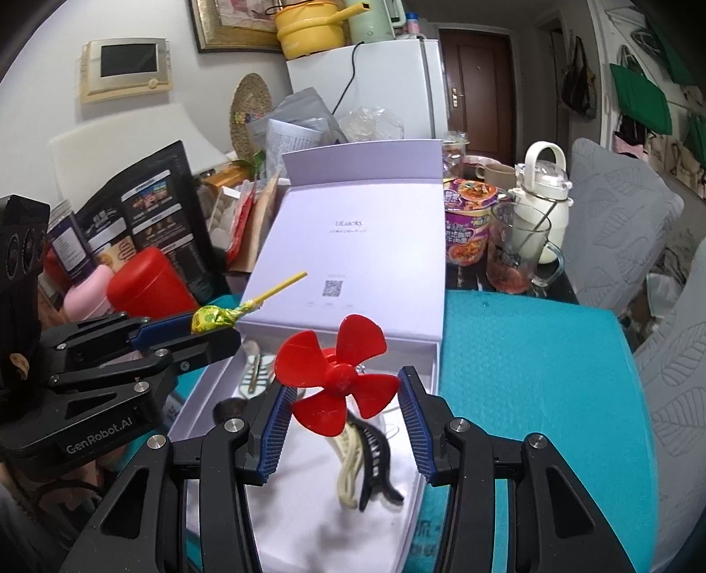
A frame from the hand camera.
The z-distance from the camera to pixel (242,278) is 15.2 inches.
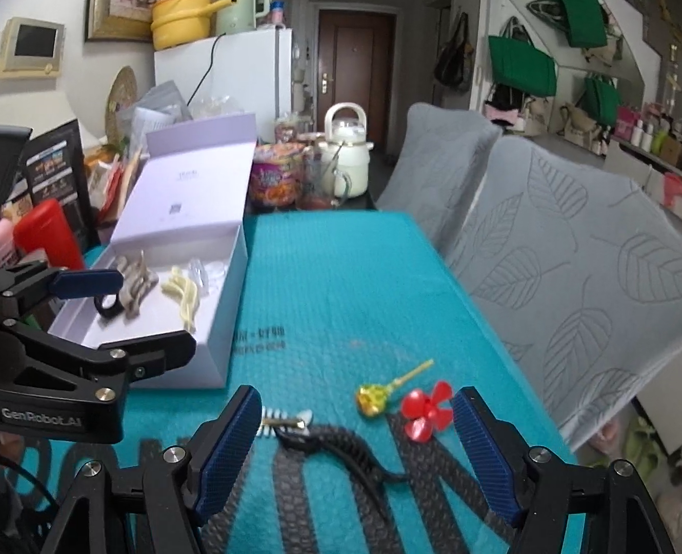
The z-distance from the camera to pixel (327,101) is 137.3 inches.
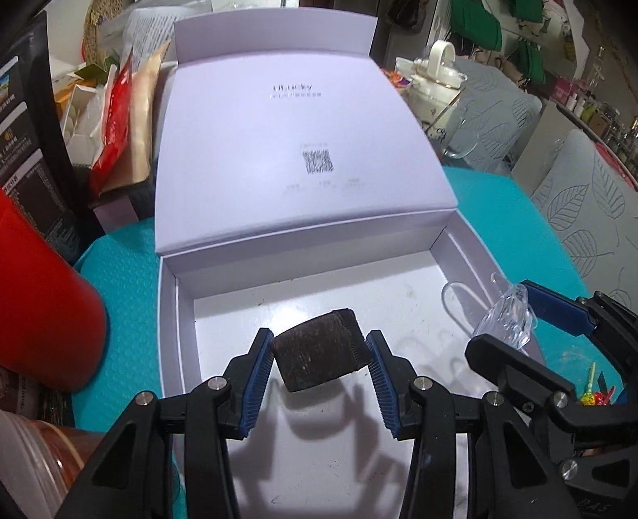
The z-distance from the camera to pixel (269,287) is 7.3 inches.
